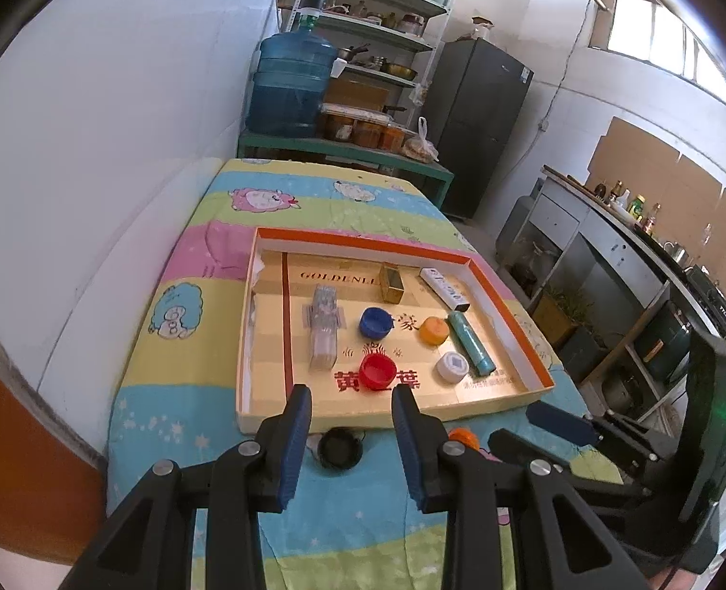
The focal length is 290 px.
Input: Guess how far the point at (160, 129) is from the lens.
Output: 0.21 metres
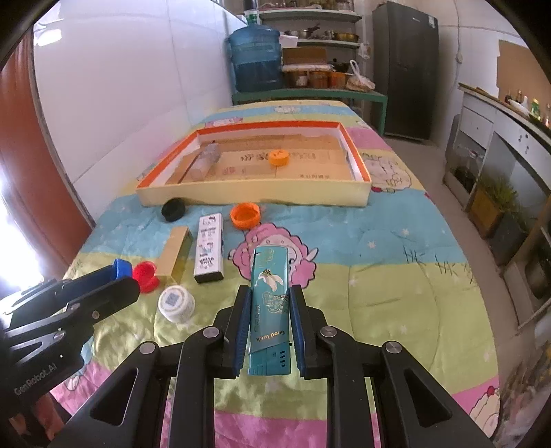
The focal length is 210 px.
Input: Guess how far the point at (395, 257) is from the lens.
Output: 0.17 metres
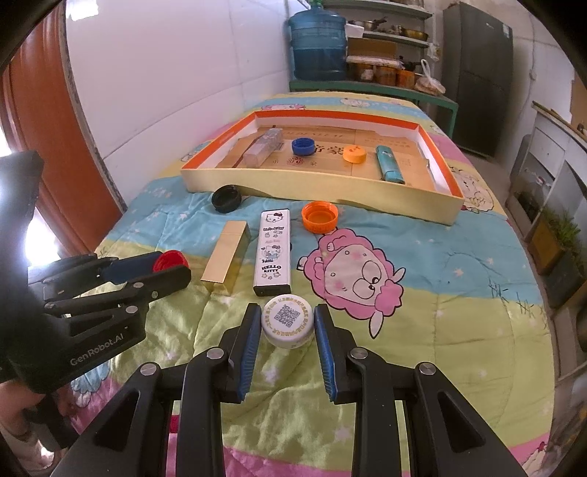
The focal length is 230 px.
Input: Guess how far the point at (380, 222) is from the lens.
Output: 0.19 metres
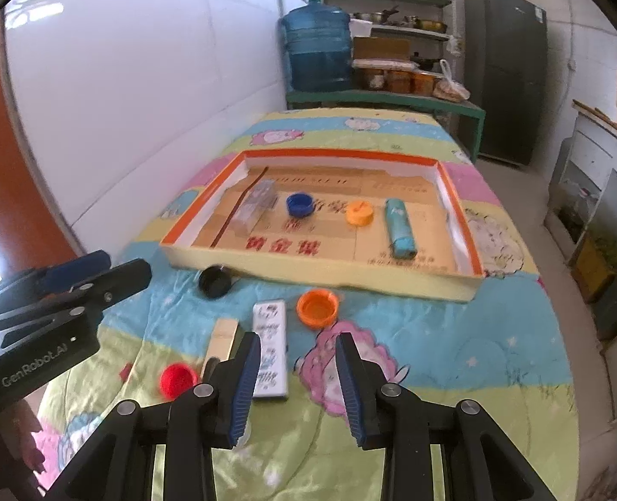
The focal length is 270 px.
Input: Guess how far the point at (354, 136) is from the lens.
Output: 0.50 metres
